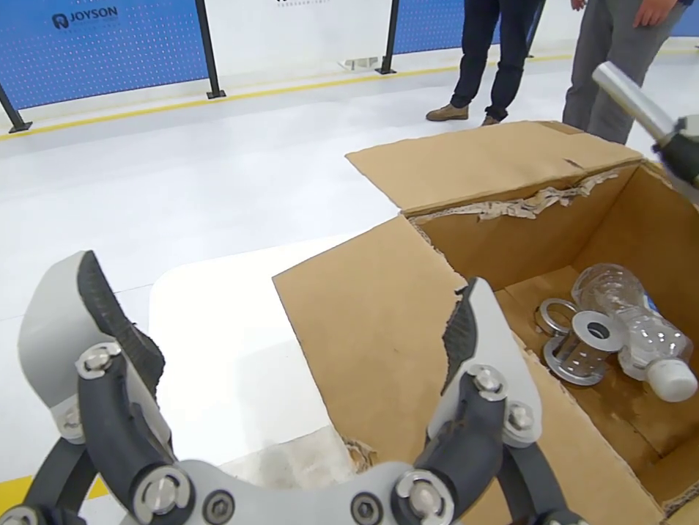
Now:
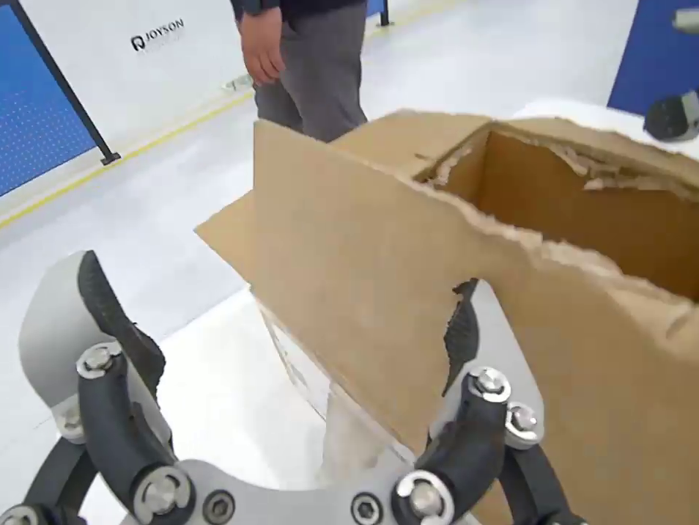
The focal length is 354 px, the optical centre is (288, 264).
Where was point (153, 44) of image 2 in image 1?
out of view
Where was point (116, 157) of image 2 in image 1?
[222, 94]
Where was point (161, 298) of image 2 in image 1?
[223, 233]
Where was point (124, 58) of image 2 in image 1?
[264, 4]
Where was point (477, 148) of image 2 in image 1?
[622, 176]
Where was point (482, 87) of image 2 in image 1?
hidden
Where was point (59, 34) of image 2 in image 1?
out of view
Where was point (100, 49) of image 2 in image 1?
out of view
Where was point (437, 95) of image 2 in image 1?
hidden
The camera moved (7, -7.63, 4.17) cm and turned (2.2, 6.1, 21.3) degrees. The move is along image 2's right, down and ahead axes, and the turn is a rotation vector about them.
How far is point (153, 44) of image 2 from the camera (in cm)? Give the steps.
In image 1: out of view, so can't triangulate
Depth ≈ 241.7 cm
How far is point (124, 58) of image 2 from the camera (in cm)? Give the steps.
In image 1: (264, 4)
Lens distortion: too large to triangulate
Depth ≈ 236.8 cm
